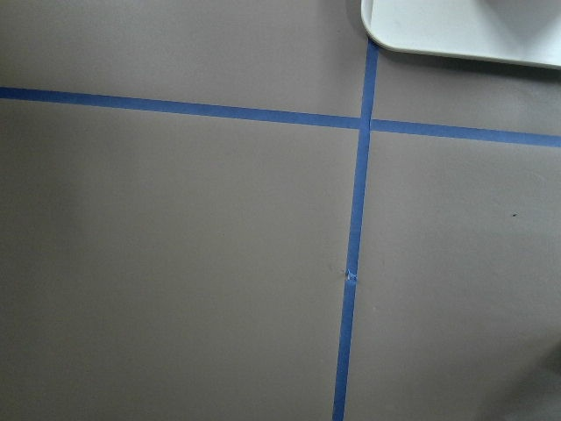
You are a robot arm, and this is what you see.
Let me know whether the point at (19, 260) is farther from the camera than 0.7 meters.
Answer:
no
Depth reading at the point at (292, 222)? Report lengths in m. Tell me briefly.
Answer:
The camera is 0.357 meters from the point at (292, 222).
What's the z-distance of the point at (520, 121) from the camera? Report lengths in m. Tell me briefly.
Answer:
That's 0.353 meters.
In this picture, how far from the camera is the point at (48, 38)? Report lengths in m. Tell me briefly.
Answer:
Maybe 0.359 meters.
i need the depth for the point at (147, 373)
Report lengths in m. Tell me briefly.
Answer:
That's 0.360 meters.
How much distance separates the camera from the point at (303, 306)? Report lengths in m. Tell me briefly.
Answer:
I'd estimate 0.358 meters.
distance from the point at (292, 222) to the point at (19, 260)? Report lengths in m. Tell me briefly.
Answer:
Best guess: 0.244 meters.
